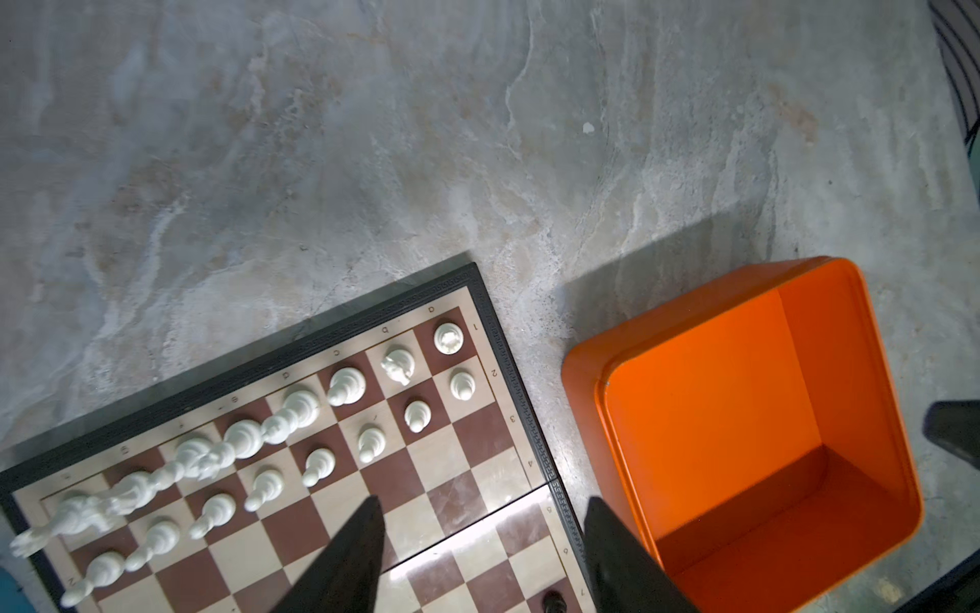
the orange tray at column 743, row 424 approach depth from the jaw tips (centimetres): 13.9
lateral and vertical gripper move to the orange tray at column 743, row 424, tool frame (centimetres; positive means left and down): [-20.4, 10.2]
